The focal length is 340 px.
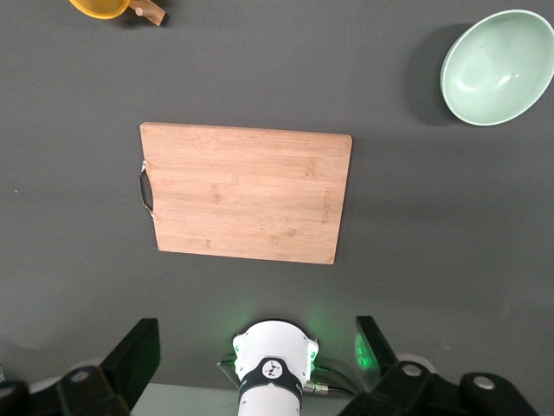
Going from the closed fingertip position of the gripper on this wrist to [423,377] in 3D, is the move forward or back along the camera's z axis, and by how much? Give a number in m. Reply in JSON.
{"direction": "back", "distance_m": 0.063}

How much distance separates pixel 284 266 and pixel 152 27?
1.453 ft

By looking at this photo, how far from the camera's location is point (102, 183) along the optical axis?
584 millimetres

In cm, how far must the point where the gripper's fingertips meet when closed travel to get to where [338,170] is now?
40.4

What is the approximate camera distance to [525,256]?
594 millimetres

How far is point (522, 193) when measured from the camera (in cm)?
54.2

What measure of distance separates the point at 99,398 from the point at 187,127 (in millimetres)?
475

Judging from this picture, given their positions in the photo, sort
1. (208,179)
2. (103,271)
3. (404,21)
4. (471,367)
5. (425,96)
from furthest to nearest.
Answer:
(471,367) → (103,271) → (208,179) → (425,96) → (404,21)

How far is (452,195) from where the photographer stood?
552 millimetres

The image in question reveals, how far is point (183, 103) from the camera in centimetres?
51.3

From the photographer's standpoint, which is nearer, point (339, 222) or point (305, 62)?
point (305, 62)

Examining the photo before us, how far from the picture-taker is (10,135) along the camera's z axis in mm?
554

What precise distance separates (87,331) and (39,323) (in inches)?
4.40

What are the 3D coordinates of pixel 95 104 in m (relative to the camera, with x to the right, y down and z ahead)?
(-0.288, -0.168, 0.522)

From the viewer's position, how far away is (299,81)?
48.8cm

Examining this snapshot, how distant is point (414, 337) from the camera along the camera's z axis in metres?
0.700

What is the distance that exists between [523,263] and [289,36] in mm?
562

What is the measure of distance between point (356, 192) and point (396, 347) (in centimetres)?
37.8

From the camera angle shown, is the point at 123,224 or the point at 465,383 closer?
the point at 465,383

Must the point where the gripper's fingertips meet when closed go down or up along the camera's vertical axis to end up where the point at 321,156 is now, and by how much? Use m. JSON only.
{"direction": "up", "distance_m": 0.149}

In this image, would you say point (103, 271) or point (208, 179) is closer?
point (208, 179)

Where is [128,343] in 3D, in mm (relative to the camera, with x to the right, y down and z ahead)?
(-57, 50, 126)

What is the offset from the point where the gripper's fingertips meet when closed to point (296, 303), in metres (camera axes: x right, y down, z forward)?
(0.044, 0.124, 0.515)

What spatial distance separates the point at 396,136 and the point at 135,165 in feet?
1.400

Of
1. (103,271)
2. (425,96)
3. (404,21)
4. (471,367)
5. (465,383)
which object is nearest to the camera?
(465,383)

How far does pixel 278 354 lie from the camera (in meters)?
0.657

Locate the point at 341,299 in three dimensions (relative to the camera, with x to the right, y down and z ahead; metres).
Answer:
(0.123, 0.174, 0.667)
